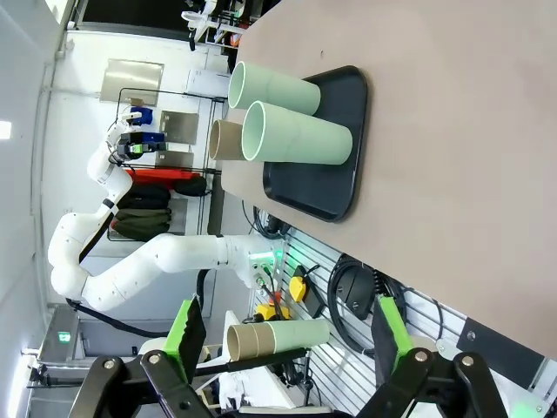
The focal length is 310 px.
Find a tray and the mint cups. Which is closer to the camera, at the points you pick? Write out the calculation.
Tray: at (349, 95), depth ≈ 49.0 cm
Mint cups: at (297, 134), depth ≈ 43.2 cm
Comparison: 43.2 < 49.0
Answer: mint cups
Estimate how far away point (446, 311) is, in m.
0.46
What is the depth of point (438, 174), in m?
0.34
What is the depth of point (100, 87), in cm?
346.1
